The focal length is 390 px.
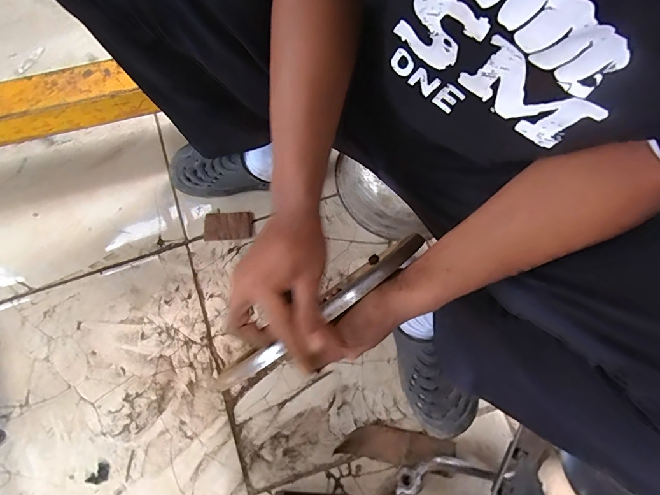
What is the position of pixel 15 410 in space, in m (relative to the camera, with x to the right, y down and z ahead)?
(-0.490, 0.253, 0.580)

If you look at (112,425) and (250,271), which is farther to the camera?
(112,425)

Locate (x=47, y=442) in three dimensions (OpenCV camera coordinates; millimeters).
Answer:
(-431, 294, 576)

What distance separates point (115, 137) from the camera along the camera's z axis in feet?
2.280

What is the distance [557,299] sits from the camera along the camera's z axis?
0.365 metres

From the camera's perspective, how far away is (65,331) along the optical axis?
0.613 m

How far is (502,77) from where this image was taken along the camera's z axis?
0.963ft

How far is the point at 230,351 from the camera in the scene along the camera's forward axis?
0.640 meters

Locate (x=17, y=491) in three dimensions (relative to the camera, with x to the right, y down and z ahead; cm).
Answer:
(-46.1, 35.7, 55.9)

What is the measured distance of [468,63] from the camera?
0.299 meters

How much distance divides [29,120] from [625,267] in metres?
0.755

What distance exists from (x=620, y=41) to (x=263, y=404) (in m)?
0.600

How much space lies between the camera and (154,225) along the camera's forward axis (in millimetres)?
669

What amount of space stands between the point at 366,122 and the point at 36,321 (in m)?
0.619

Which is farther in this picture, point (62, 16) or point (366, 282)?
point (62, 16)

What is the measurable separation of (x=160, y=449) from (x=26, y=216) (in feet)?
1.521

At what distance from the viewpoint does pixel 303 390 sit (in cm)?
63.9

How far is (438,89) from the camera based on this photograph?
336 mm

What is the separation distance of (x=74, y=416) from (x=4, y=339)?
7.01 inches

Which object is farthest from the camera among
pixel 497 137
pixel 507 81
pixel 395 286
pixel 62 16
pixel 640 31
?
pixel 62 16

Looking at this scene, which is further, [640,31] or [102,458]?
[102,458]

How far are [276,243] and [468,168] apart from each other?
0.663 feet

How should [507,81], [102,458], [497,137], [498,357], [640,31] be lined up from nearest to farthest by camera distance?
[640,31] < [507,81] < [497,137] < [498,357] < [102,458]
